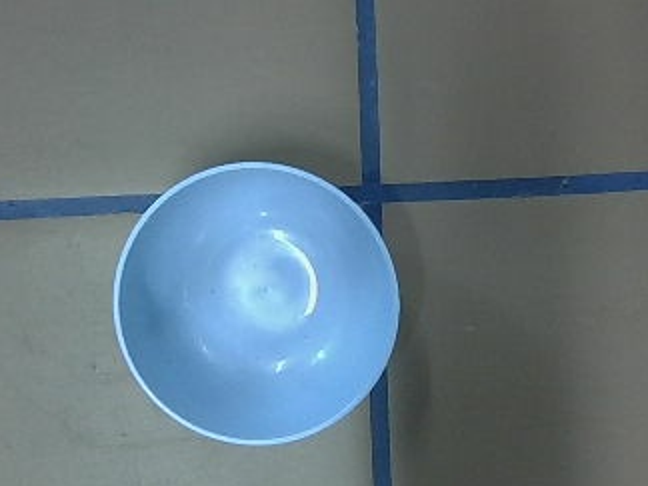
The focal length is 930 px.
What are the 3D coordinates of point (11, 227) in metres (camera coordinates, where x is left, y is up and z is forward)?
(0.165, 0.008, 0.494)

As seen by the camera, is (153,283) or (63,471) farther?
(63,471)

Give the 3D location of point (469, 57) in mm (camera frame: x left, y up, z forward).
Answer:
(-75, 96, 479)

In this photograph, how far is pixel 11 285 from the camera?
0.497 meters

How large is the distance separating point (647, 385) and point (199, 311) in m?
0.242

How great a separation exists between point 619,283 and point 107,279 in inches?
10.71

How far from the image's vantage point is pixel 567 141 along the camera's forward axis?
0.482m

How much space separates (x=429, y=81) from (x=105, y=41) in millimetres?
169

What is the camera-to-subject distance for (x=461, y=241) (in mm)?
490

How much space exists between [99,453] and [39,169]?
0.156 m

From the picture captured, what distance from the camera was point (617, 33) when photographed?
476mm

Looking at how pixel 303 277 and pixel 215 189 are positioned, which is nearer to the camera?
pixel 215 189

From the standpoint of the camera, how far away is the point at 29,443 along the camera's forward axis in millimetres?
505

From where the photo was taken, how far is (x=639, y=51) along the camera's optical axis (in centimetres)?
47.6

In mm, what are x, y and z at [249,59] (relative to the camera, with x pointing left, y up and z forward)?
(39, 96, 482)

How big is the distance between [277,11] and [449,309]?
7.10 inches

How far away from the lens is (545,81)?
1.572 feet

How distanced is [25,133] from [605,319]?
0.321 meters

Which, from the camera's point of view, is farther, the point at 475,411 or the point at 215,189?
the point at 475,411

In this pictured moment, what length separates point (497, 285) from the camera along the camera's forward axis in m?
0.491

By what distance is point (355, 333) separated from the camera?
18.86 inches
